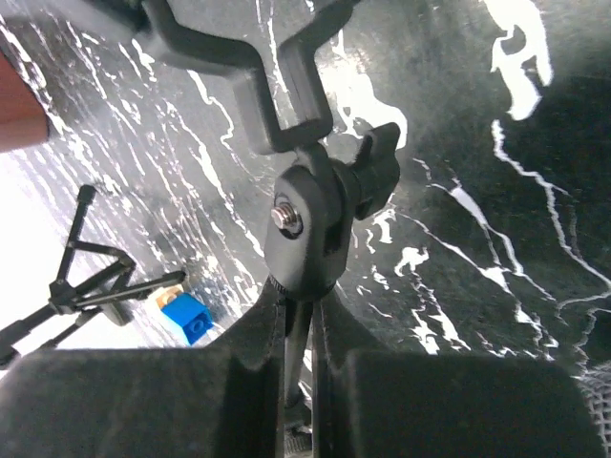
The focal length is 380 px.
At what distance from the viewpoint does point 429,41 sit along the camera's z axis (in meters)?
0.112

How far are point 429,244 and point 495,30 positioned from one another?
80 mm

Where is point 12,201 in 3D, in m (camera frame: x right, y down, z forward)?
(-0.610, -0.064, 0.769)

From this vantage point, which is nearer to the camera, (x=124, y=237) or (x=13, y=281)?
(x=124, y=237)

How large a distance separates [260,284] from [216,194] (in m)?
0.074

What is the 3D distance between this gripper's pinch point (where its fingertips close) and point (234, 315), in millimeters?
211

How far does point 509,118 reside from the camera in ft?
0.358

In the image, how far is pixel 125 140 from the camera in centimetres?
29.2

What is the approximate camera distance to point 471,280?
0.149 meters

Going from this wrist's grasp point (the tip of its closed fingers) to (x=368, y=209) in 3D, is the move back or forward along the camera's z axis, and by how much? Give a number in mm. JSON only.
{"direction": "back", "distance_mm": 41}

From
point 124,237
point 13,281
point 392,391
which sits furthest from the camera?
point 13,281

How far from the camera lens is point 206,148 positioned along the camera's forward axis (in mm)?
222

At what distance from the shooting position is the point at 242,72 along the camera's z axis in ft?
0.268

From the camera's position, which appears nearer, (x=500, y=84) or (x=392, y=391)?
(x=392, y=391)

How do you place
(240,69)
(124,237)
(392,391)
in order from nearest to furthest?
(392,391), (240,69), (124,237)

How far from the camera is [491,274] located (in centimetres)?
14.2

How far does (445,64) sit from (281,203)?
67 mm

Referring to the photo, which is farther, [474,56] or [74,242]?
[74,242]

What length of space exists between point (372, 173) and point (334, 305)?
1.54 inches

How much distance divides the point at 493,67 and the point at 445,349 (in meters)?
0.131

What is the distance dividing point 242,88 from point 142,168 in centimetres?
24.4

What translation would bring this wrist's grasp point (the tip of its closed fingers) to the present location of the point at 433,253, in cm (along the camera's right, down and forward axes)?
(5.4, -1.1, 0.6)

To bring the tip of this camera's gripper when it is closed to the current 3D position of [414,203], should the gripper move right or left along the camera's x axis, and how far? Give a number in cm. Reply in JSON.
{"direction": "right", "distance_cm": 4.4}

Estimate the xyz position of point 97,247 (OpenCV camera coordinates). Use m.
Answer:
(-0.226, 0.016, 0.403)

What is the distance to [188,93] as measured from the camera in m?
0.204

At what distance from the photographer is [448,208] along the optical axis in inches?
5.47

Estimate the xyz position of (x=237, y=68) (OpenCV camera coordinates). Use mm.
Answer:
(-15, -36, 81)
